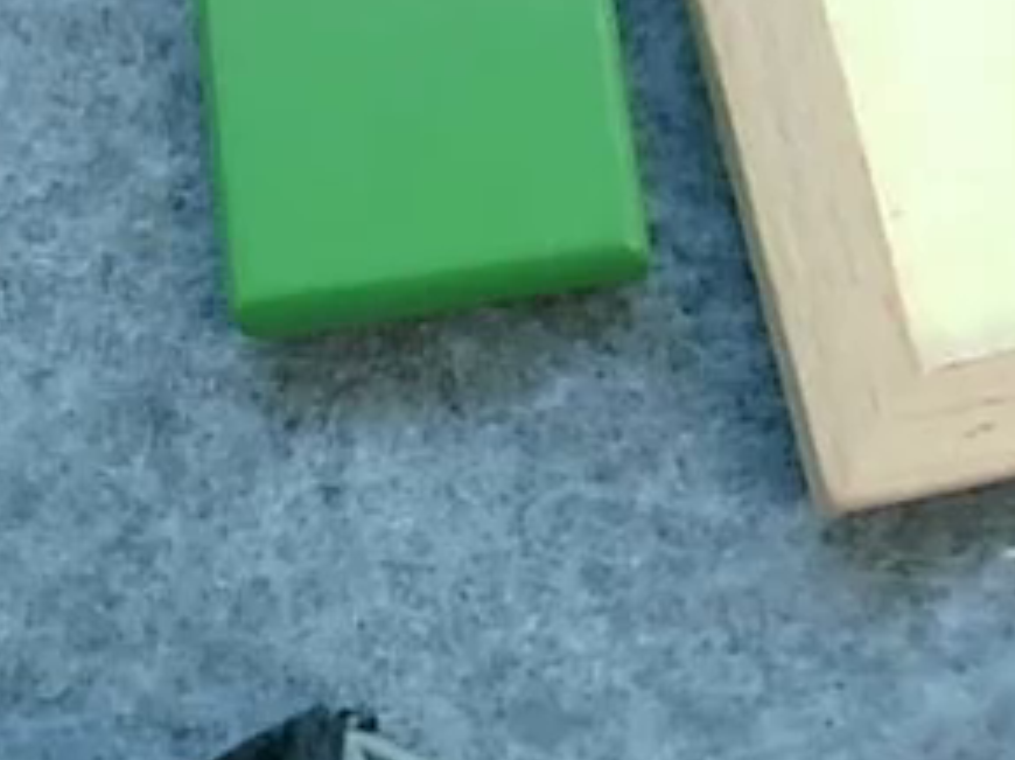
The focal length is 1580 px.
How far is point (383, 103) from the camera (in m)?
0.129
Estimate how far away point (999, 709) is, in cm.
12.7
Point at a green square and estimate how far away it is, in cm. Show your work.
Pixel: (411, 47)
Edge pixels: (215, 130), (620, 67)
Span in pixels = √((620 − 215)² + (130 − 67)²) = 410 px
Real span ≈ 3.4 cm
Depth = focal length × real span / span in pixels = 1580 × 3.4 / 410 = 13.1 cm
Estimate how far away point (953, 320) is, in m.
0.123
